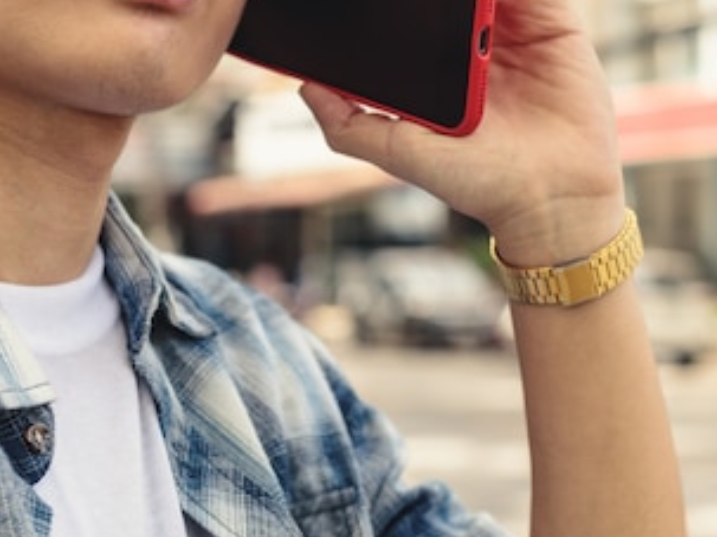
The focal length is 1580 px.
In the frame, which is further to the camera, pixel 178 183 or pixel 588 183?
pixel 178 183

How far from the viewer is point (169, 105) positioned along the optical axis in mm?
1100

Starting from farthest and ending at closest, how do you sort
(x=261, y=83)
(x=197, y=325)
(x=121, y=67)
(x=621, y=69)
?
(x=261, y=83)
(x=621, y=69)
(x=197, y=325)
(x=121, y=67)

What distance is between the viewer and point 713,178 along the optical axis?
28232mm

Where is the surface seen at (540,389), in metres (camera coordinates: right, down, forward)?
(0.14, 0.10, 1.25)

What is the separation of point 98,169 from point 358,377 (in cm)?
1678

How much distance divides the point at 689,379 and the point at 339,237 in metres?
19.8

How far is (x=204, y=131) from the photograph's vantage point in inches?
1460

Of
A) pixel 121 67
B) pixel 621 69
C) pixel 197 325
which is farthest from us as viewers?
pixel 621 69

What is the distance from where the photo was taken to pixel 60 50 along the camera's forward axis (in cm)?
103

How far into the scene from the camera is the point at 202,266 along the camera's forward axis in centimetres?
138

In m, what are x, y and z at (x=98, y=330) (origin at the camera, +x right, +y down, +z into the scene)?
(-0.19, 0.04, 1.15)

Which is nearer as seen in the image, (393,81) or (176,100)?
(176,100)

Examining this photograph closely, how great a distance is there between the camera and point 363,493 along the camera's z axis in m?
1.29

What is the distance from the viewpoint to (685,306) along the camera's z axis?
18.0 metres

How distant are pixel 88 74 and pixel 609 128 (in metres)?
0.47

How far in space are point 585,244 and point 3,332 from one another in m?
0.47

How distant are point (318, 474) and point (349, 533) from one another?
0.18ft

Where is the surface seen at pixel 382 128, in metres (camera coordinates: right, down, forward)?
(0.02, -0.12, 1.32)

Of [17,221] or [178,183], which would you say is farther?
[178,183]

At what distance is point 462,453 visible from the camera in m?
10.8

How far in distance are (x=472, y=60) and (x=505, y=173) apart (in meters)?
0.10

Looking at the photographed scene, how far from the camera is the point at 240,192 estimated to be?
1378 inches
